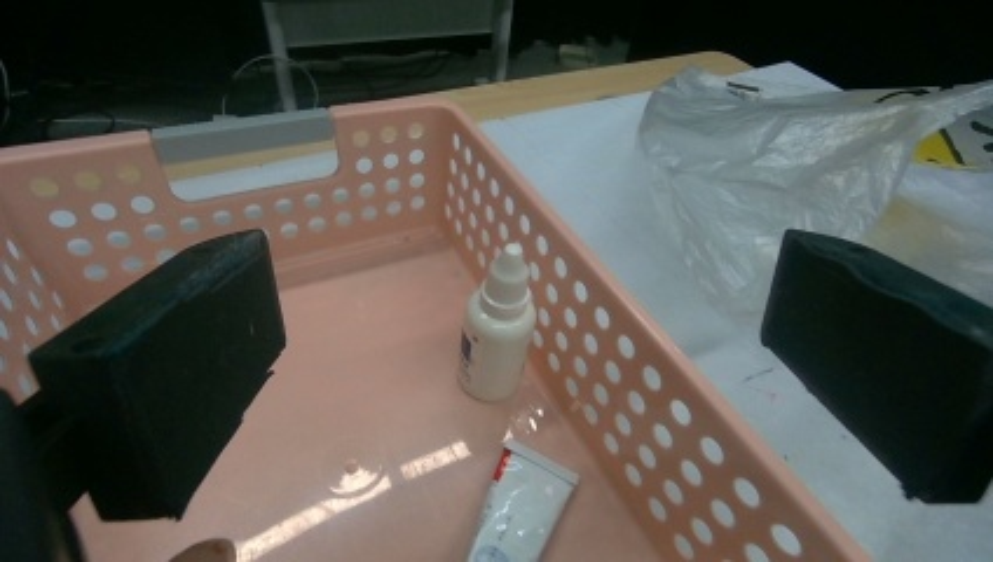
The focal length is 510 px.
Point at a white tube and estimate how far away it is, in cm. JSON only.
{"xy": [523, 506], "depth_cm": 19.9}
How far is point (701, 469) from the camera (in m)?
0.167
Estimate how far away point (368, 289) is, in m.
0.281
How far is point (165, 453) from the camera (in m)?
0.059
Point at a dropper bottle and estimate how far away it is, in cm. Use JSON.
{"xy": [500, 329], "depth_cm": 20.8}
